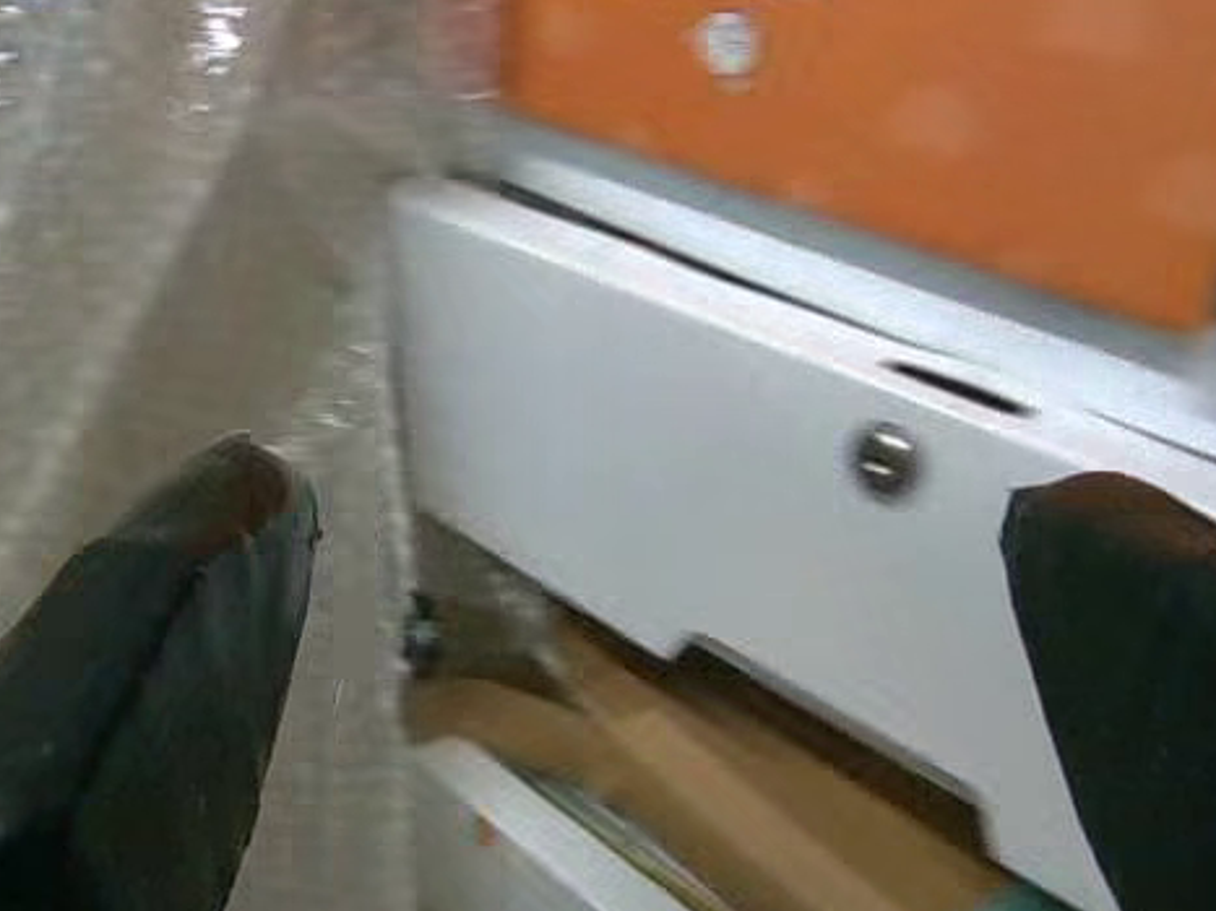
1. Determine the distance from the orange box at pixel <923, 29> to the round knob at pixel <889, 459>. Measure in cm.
10.7 centimeters
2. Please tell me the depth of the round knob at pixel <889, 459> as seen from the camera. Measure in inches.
11.1 inches
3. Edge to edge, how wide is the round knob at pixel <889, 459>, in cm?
2.0 centimeters
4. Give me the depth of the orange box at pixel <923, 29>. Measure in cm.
24.6 centimeters
